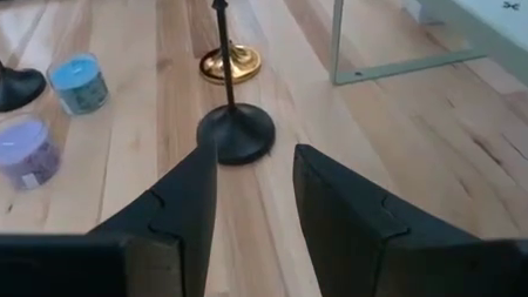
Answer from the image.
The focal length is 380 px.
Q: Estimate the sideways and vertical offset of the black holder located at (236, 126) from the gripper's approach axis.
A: Go 2 mm right and 82 mm down.
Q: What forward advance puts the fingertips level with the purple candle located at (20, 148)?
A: Roughly 174 mm ahead of the tips.
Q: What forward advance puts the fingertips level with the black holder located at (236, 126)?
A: Roughly 194 mm ahead of the tips.
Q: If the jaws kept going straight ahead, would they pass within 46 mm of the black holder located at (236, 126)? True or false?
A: False
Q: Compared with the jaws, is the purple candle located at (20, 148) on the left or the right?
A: I'd say left.
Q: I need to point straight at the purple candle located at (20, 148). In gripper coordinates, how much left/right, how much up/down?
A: It's 172 mm left and 93 mm down.
